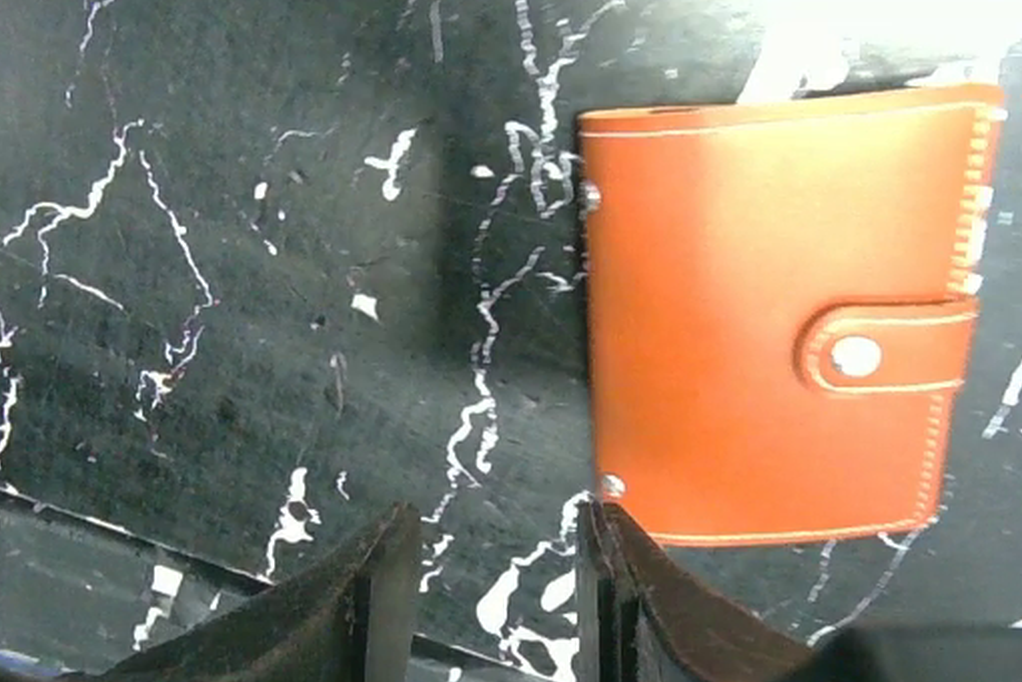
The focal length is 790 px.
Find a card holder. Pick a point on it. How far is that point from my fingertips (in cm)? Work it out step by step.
Where the fingertips would meet: at (497, 515), depth: about 14.9 cm
Card holder: at (786, 249), depth: about 16.1 cm
Forward = object depth - fingertip depth = 16.1 - 14.9 = 1.2 cm
Right of the fingertips: about 5.8 cm
Down from the fingertips: about -5.3 cm
Total distance = sqrt(forward^2 + right^2 + down^2) = sqrt(1.2^2 + 5.8^2 + (-5.3)^2) = 7.9 cm
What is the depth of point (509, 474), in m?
0.21
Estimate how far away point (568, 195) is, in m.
0.17
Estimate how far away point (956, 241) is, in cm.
16.1
